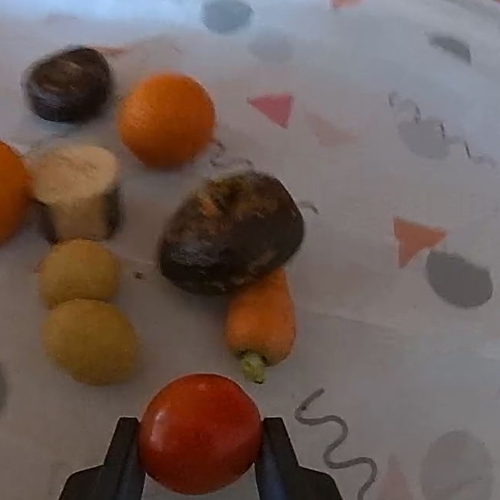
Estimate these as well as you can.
If a gradient fades the image to black at its top edge, which of the carrot or the red tomato at (202, 426) would be dimmed more? Format: JSON
=> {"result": "the carrot"}
If the image is covered over from the top downward, is the carrot hidden before the red tomato at (202, 426)? Format: JSON
=> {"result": "yes"}
